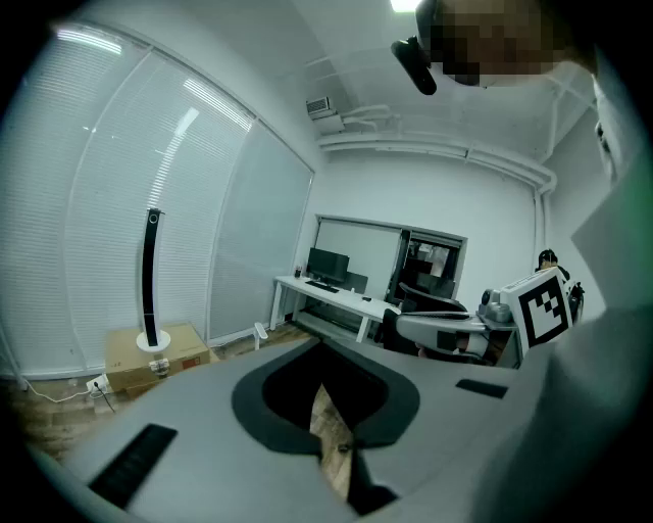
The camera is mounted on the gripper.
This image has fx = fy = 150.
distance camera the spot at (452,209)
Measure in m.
1.56 m
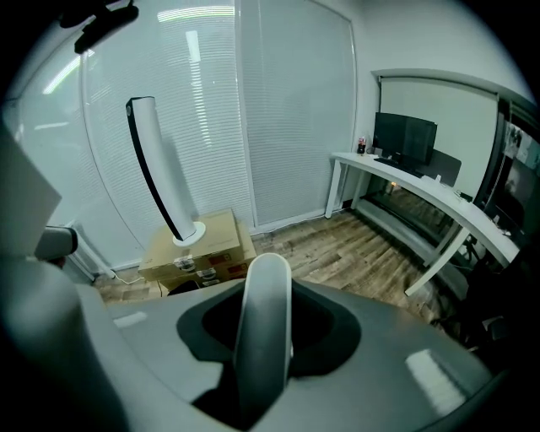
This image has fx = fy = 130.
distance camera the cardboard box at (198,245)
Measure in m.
0.71 m
